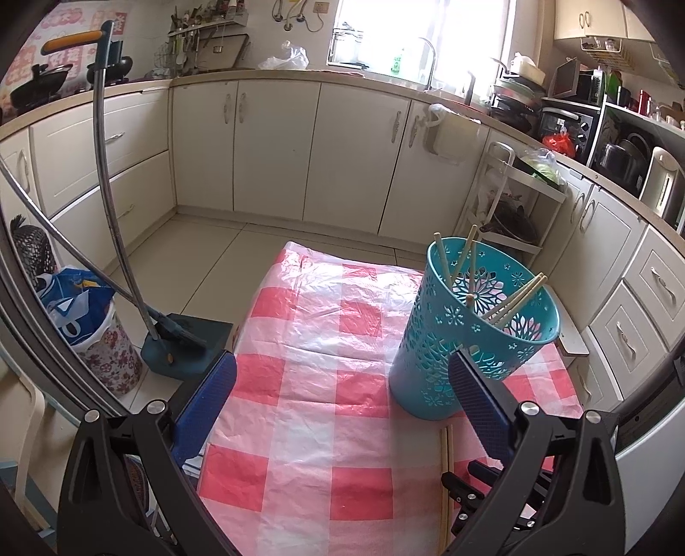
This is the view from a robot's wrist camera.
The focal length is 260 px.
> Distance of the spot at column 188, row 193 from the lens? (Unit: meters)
1.206 m, roughly.
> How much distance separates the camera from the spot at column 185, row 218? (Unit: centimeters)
About 128.3 cm.
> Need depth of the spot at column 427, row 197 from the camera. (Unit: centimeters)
113.9 cm or so.
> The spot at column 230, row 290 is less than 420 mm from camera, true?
no
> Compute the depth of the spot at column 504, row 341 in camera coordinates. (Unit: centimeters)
14.8 cm from the camera.
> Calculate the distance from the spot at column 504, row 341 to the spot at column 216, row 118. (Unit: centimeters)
Approximately 131.3 cm.
